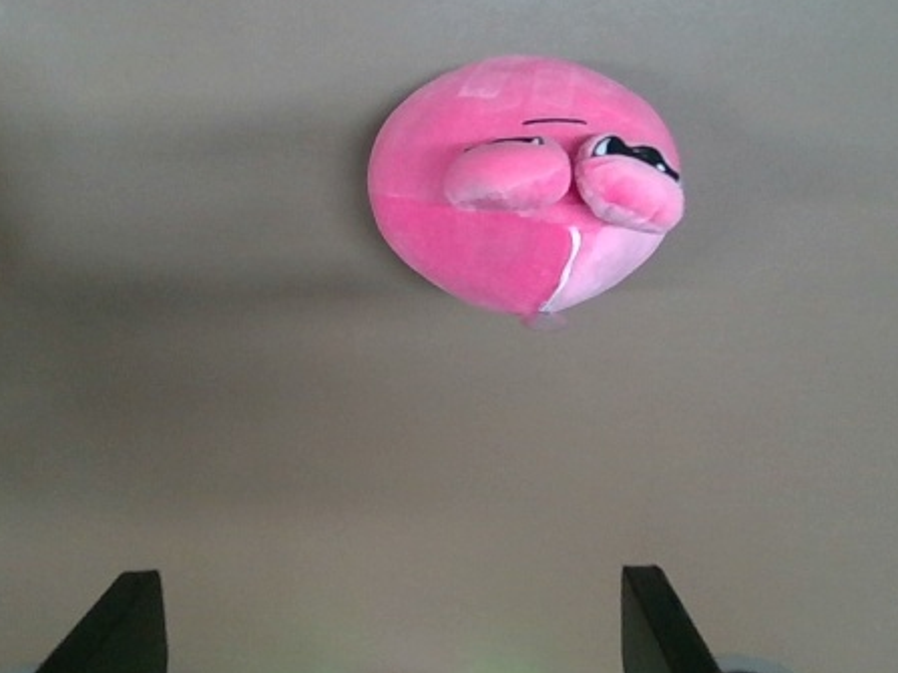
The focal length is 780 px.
The plush blob sits on which side of the fingers, left or right?
Answer: right
How far does the arm still need to advance before the fingertips are even with the plush blob? (Unit: centimeters)
Answer: 19.8
